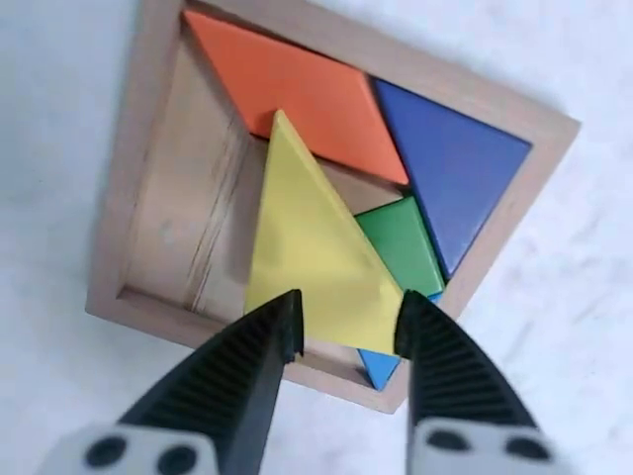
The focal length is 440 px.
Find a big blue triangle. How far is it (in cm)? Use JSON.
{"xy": [455, 169], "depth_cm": 12.9}
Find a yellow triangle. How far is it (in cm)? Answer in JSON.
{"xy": [307, 247], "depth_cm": 13.5}
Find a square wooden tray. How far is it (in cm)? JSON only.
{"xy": [148, 148], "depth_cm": 13.6}
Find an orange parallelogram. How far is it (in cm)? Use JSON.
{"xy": [297, 89], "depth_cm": 12.1}
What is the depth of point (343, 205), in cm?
13.3
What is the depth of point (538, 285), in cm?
15.5
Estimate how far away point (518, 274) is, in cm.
15.3
